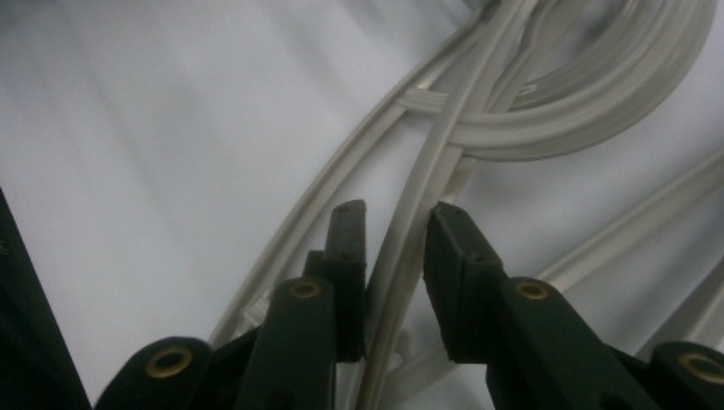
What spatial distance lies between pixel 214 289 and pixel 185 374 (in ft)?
0.379

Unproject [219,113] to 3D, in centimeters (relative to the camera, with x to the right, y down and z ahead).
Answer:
(-6.8, -4.3, 17.6)

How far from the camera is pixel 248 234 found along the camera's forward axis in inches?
6.42

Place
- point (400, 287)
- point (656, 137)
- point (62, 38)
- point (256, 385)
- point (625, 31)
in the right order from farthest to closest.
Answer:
point (62, 38)
point (656, 137)
point (625, 31)
point (400, 287)
point (256, 385)

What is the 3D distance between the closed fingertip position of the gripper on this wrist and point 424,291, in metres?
0.044

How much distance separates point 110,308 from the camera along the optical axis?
0.551ft

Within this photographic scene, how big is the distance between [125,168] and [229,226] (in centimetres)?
6.4

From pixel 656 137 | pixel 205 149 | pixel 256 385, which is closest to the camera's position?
pixel 256 385

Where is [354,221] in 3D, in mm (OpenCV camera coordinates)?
(-2, 4, 93)

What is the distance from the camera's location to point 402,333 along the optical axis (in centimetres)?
13.5

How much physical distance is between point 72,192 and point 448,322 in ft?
0.637

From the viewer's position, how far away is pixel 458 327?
0.240ft

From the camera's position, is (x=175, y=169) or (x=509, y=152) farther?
(x=175, y=169)

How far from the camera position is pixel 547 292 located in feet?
0.221

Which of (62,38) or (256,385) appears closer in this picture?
(256,385)

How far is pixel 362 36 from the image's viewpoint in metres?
0.171

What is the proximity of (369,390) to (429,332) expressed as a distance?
0.159 ft

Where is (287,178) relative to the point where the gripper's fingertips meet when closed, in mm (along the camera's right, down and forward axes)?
(-41, -18, 53)

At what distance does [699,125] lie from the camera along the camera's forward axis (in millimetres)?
142

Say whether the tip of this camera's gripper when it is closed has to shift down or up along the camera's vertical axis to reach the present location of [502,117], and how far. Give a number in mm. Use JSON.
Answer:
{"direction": "up", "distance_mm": 31}

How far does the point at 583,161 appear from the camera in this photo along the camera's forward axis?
0.146m

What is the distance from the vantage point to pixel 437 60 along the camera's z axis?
0.506 ft

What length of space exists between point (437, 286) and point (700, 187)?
0.091 metres

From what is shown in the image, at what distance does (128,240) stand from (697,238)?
9.25 inches

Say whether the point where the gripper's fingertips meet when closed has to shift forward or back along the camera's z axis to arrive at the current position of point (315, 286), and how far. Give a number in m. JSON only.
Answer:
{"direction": "back", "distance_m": 0.042}

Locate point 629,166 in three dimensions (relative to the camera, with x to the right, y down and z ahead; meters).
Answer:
(0.104, -0.015, 0.143)

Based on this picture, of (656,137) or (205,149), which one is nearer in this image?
(656,137)
